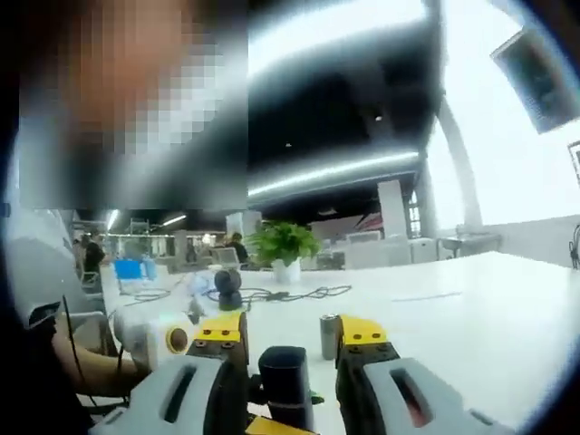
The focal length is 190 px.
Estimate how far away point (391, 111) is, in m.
2.290
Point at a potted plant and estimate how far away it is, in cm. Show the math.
Location: (281, 244)
Endpoints: (267, 264), (305, 228)
Size in pixels = sqrt((305 - 267)^2 + (264 - 228)^2) = 52 px
Physical size: about 25.8 cm
Depth = focal length * physical size / size in pixels = 190 * 25.8 / 52 = 94.3 cm
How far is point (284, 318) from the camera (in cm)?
47.7
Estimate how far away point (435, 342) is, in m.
0.220
